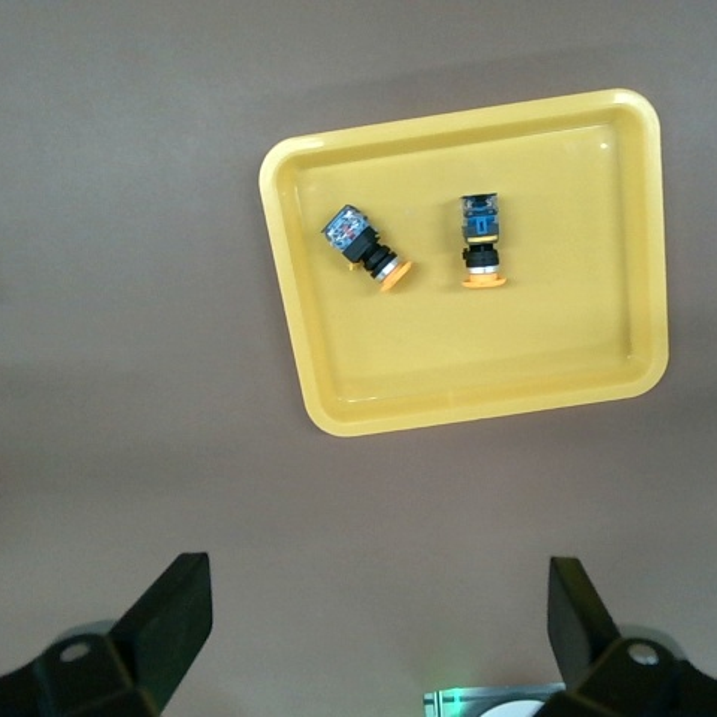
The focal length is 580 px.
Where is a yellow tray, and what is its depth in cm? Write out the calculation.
Position in the image: (429, 351)
Opposite edges: (281, 292), (662, 237)
Size in the image = sqrt((662 - 281)^2 + (292 - 237)^2) = 385 px
True size ≈ 33.1 cm
Distance from the camera = focal length * true size / size in the image = 580 * 33.1 / 385 = 49.9 cm
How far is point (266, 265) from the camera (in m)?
0.523
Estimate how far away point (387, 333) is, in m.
0.538
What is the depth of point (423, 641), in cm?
62.5
